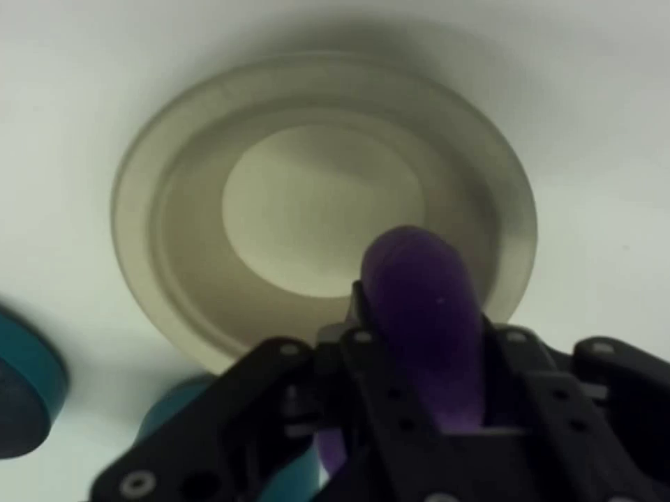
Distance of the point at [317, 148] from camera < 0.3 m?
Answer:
Yes.
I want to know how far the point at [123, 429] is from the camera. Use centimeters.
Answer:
Roughly 32.3 cm.
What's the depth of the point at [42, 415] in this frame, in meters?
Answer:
The camera is 0.270 m from the point at [42, 415].
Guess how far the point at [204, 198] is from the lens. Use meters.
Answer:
Approximately 0.212 m.
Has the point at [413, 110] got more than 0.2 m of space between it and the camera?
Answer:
No.
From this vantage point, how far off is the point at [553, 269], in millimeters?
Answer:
The point at [553, 269] sits about 235 mm away.
